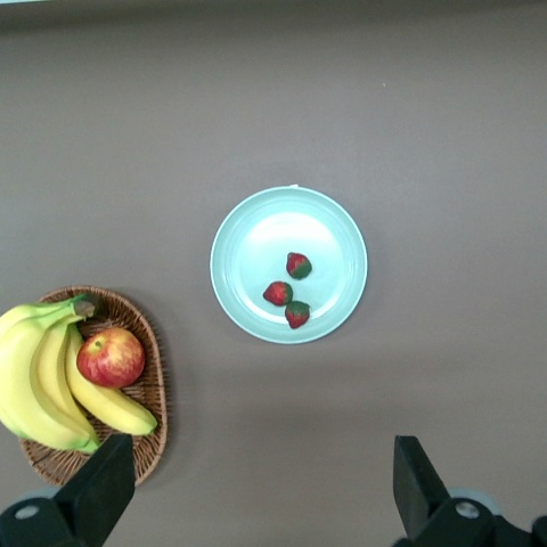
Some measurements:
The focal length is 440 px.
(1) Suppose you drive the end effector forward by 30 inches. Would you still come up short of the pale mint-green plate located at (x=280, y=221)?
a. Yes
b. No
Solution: b
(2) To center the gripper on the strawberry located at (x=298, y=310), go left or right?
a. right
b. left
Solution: a
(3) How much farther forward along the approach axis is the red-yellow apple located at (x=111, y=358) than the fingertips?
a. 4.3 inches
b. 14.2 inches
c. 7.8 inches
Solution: b
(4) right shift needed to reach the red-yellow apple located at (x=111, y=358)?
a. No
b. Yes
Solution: a
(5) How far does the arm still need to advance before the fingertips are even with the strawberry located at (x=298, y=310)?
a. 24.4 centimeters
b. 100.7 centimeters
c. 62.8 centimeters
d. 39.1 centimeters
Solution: d
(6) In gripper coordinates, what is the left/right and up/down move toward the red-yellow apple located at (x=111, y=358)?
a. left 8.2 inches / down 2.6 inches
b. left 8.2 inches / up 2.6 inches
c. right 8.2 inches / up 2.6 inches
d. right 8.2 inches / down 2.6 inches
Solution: a
